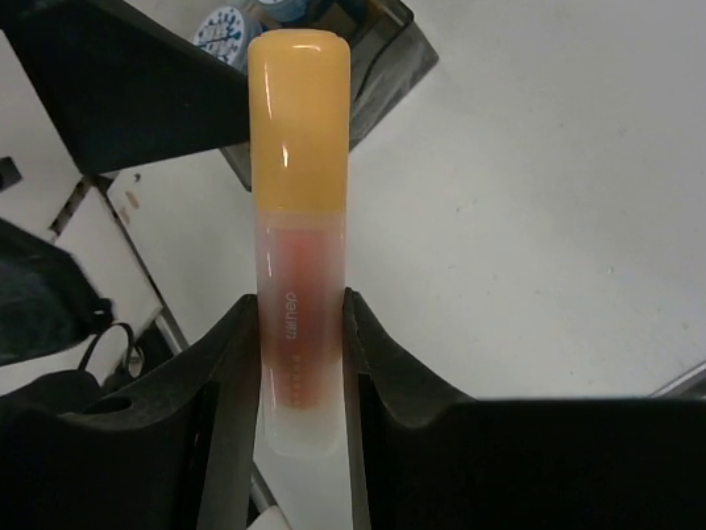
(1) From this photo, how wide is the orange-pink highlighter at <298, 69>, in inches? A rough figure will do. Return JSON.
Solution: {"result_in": 1}
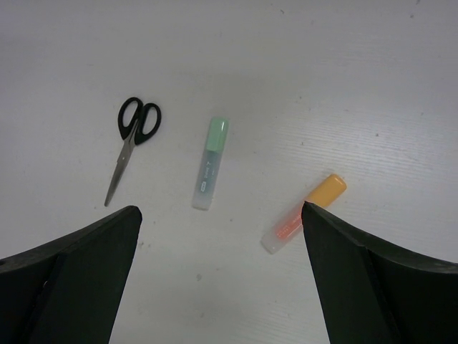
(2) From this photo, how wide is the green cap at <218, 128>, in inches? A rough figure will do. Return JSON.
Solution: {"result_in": 1}
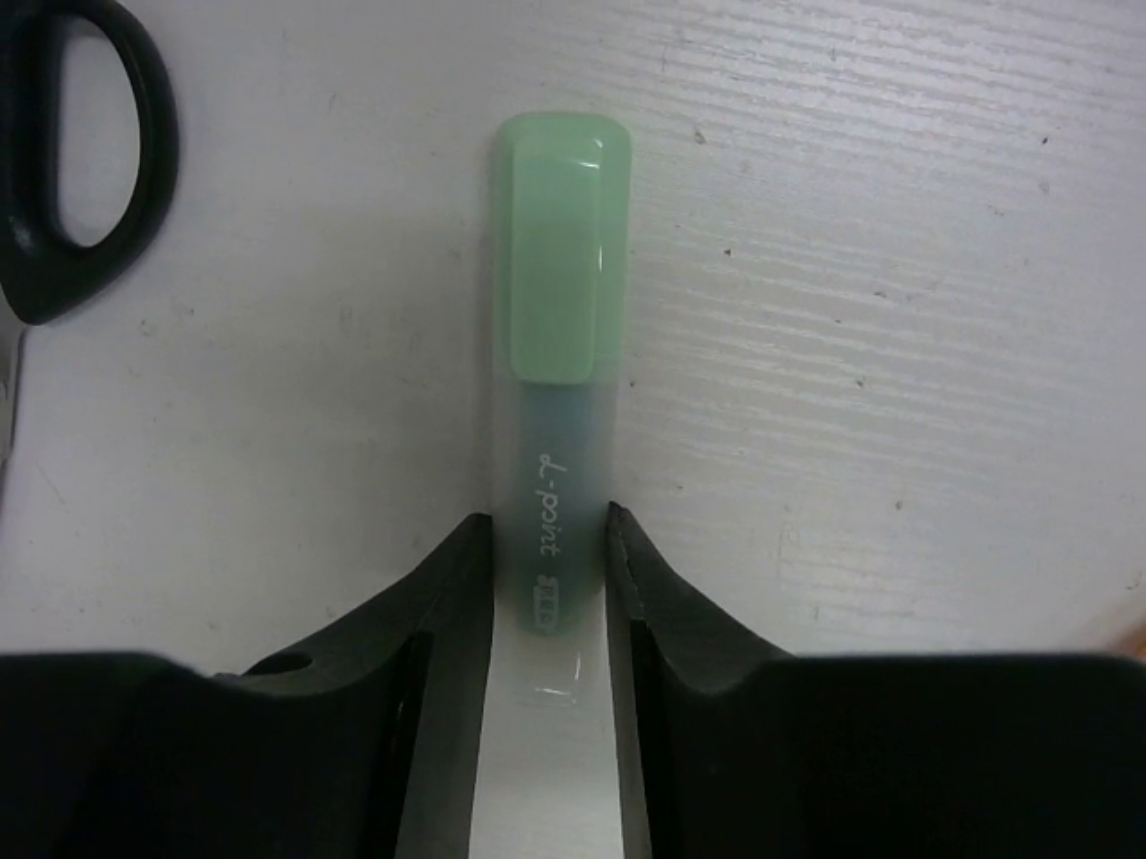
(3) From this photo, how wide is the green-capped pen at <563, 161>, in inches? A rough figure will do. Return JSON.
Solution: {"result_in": 1}
